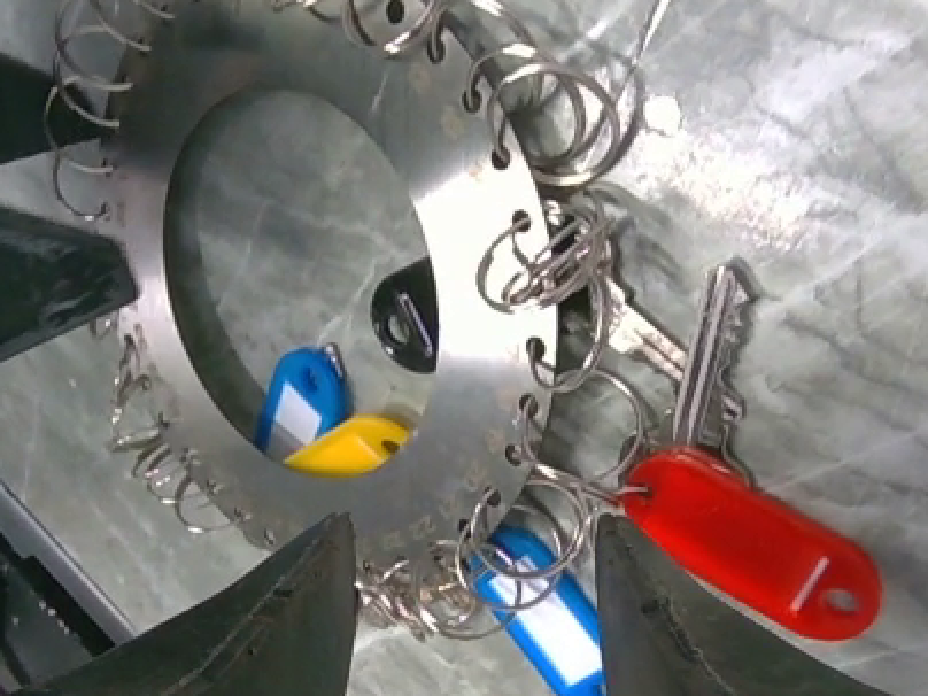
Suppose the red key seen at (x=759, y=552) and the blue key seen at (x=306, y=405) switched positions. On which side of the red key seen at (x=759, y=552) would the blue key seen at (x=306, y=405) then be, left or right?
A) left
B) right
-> B
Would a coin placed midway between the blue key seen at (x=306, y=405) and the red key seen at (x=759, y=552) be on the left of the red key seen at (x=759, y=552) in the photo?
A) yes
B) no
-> A
